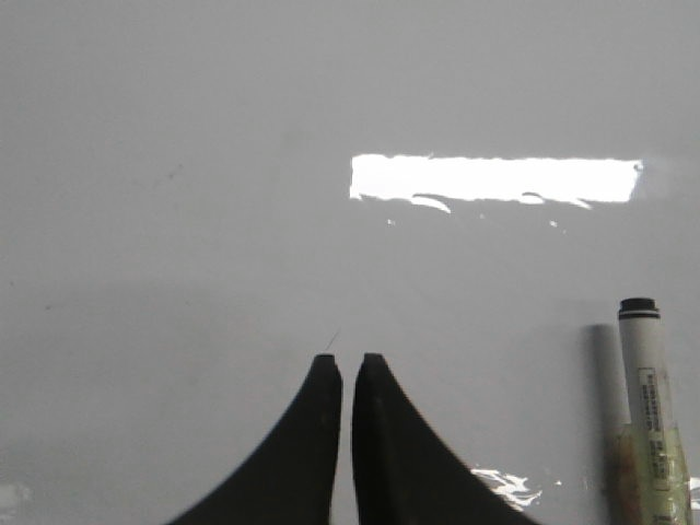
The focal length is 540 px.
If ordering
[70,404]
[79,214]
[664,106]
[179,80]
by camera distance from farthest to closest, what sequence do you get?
[664,106], [179,80], [79,214], [70,404]

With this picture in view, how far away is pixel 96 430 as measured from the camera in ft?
0.649

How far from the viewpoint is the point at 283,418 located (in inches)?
3.39

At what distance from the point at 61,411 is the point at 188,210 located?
0.289 ft

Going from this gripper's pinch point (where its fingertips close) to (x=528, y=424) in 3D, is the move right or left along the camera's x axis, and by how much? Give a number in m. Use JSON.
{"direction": "right", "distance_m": 0.071}

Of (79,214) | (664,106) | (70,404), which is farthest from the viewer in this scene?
(664,106)

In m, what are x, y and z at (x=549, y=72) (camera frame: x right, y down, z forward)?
(0.099, -0.083, 0.270)

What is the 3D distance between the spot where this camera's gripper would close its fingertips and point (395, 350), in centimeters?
10.6

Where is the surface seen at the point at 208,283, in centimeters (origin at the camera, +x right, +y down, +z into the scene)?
(-5.8, 1.7, 21.8)

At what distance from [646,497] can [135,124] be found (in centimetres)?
24.9

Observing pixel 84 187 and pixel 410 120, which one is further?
pixel 410 120

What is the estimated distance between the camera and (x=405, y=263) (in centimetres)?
23.1

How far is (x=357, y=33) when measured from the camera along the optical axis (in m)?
0.263

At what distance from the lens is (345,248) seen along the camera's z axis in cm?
23.0

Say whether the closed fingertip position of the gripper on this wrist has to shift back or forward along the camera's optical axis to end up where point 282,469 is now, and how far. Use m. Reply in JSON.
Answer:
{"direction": "back", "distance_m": 0.045}

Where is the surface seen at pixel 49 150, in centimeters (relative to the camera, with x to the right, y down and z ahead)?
(-12.5, -3.8, 22.6)

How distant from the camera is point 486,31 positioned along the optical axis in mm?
273

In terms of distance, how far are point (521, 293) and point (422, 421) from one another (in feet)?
0.520

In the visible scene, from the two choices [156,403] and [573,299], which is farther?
[573,299]

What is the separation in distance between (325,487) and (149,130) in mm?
201

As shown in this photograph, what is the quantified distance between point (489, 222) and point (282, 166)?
95 mm

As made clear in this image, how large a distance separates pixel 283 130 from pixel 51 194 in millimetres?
98

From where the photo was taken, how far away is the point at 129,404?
202 mm

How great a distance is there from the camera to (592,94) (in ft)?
0.881

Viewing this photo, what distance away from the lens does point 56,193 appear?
0.726ft

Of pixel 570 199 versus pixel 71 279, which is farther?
pixel 570 199

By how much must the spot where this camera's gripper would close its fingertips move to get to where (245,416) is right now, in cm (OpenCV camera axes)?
(-3.9, 3.4, 8.9)
